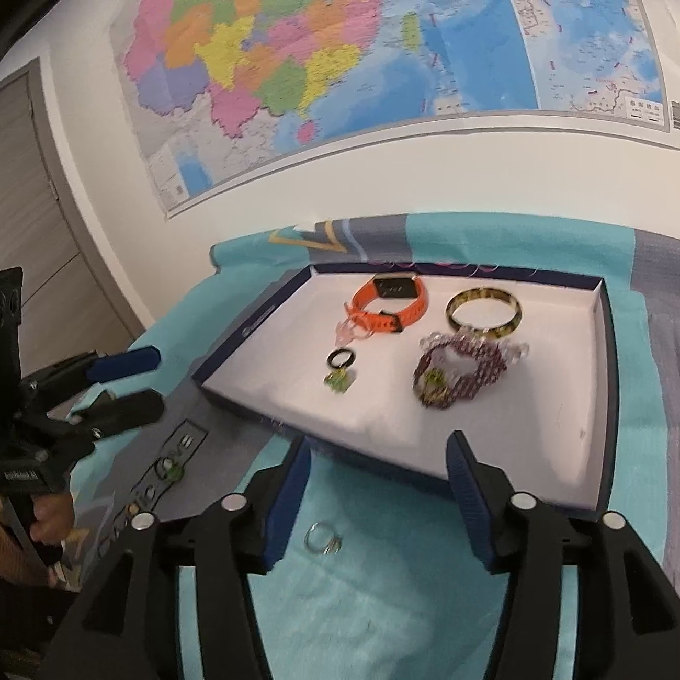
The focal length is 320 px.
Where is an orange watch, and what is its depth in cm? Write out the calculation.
Position in the image: (388, 286)
Edges: (350, 303), (428, 303)
Span in the image = 428 - 350 = 78 px
Physical span ≈ 7.0 cm
Depth = focal length × physical span / span in the image = 320 × 7.0 / 78 = 28.7 cm
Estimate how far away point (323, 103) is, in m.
0.288
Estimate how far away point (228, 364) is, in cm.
27.1
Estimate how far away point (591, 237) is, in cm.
24.6
